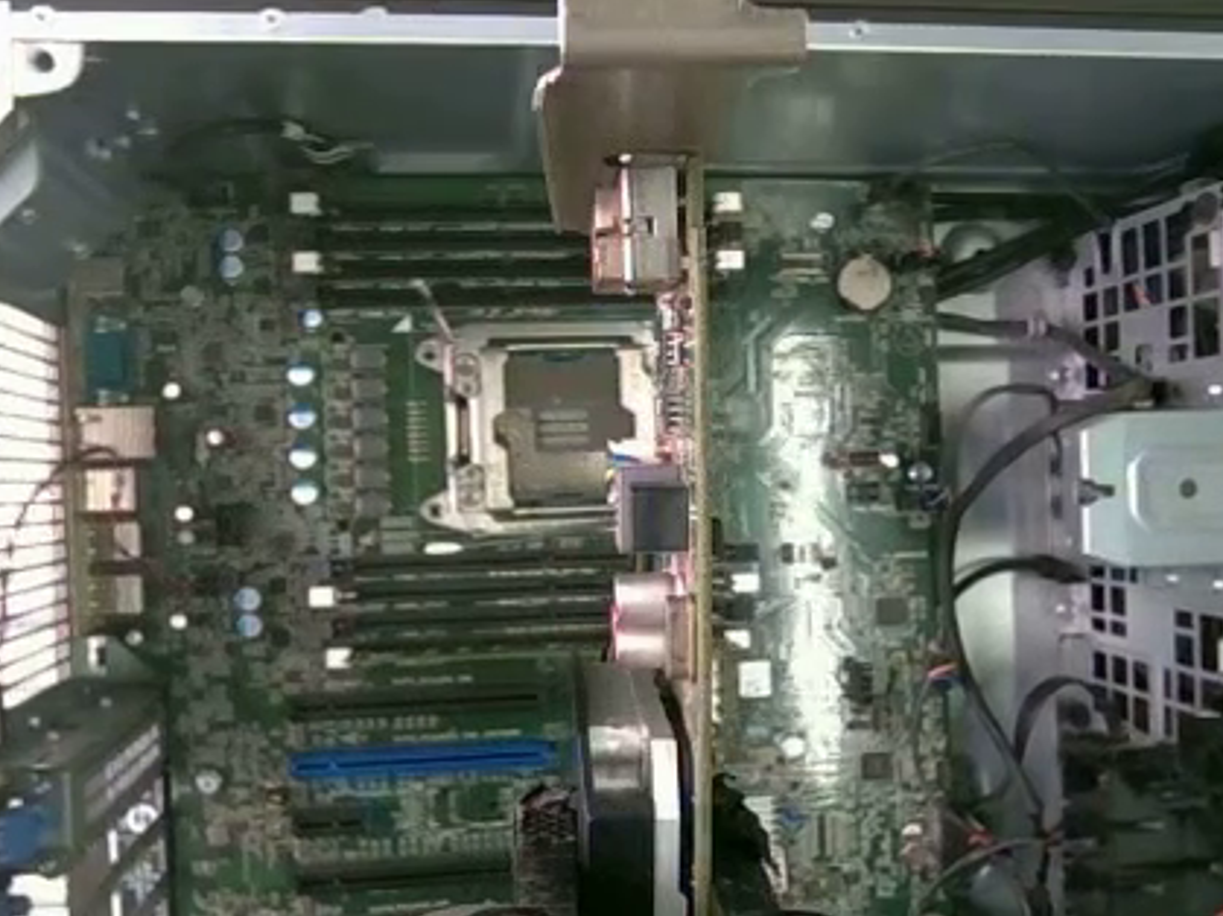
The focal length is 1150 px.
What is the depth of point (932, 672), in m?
0.418
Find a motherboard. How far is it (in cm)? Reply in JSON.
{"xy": [366, 398], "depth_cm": 40.2}
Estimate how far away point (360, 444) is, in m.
0.399
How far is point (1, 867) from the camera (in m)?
0.290
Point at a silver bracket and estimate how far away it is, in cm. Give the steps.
Position in the image: (1183, 485)
Edges: (1209, 412), (1209, 564)
Size in pixels = 564 - 412 = 152 px
Actual size ≈ 4.8 cm
Depth = focal length * actual size / size in pixels = 1150 * 4.8 / 152 = 36.3 cm
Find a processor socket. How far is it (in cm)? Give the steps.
Position in the image: (547, 398)
Edges: (538, 325), (538, 529)
Size in pixels = 529 - 325 = 204 px
Actual size ≈ 7.3 cm
Depth = focal length * actual size / size in pixels = 1150 * 7.3 / 204 = 41.2 cm
